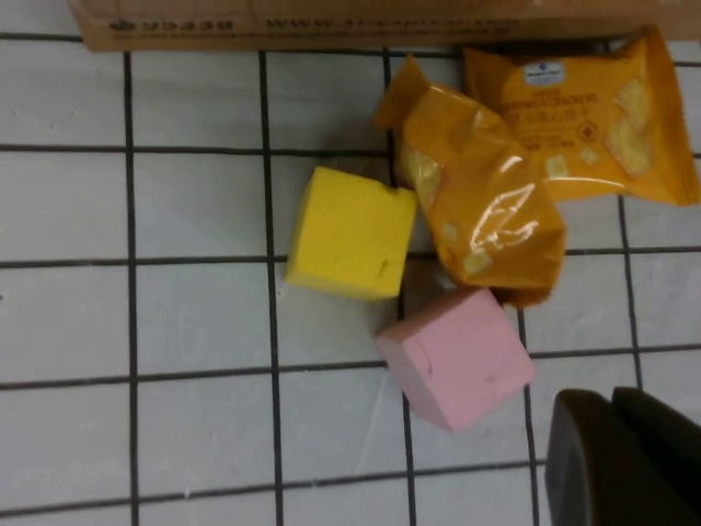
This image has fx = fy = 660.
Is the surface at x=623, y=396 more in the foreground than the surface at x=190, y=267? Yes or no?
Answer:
yes
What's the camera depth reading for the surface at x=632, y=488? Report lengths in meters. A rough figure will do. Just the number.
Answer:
0.08
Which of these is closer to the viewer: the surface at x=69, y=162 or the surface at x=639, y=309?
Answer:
surface at x=69, y=162
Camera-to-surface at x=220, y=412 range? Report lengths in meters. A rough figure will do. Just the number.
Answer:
0.23
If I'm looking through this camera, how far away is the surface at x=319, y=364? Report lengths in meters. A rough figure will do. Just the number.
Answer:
0.24
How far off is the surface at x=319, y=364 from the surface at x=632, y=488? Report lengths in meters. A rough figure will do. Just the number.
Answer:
0.17
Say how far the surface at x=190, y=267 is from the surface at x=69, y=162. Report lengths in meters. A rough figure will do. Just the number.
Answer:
0.06
